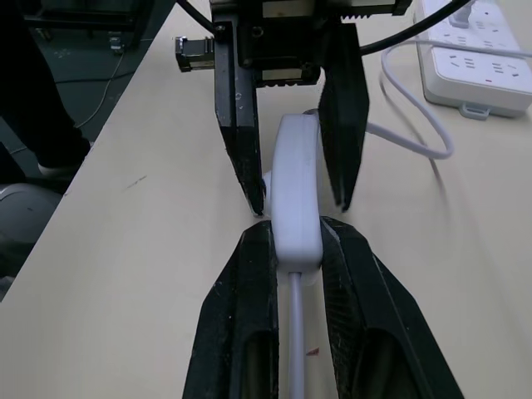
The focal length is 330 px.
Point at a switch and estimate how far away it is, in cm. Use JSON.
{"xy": [294, 200], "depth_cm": 9.0}
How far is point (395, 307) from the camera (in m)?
0.062
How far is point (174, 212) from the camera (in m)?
0.211
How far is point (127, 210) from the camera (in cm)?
21.1
